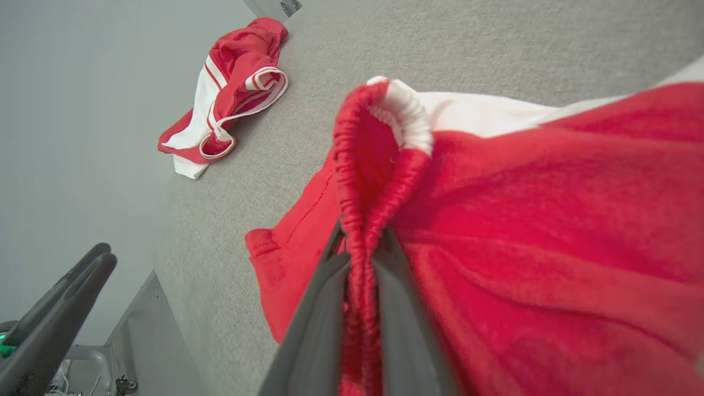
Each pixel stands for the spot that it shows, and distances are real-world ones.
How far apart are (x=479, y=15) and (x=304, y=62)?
0.587 ft

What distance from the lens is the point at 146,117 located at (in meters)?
0.678

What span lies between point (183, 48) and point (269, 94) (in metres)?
0.632

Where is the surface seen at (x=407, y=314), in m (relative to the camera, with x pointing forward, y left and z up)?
(0.062, -0.013, -0.027)

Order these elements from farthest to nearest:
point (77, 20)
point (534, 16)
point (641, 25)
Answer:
1. point (77, 20)
2. point (534, 16)
3. point (641, 25)

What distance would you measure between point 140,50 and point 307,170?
0.740 m

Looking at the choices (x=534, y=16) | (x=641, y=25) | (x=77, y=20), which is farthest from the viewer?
(x=77, y=20)

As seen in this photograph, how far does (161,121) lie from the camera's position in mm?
701

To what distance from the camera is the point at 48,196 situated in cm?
56.8

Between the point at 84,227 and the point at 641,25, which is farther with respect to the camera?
the point at 84,227

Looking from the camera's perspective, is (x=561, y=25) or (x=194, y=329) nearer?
(x=561, y=25)

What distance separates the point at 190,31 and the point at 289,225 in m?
0.810

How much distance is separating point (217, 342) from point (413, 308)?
189mm

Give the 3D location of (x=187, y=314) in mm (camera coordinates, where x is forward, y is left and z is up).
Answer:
(227, 139, -100)

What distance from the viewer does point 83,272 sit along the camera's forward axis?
0.169 m

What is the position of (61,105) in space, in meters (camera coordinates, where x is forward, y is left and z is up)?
(0.560, 0.632, 0.202)

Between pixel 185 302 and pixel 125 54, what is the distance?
70.8cm

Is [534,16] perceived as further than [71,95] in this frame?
No

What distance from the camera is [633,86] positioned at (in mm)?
110

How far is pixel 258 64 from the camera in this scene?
27.4cm

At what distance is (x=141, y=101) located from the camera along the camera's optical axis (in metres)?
0.665

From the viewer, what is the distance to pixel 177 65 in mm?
705

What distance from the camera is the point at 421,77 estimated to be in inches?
7.12
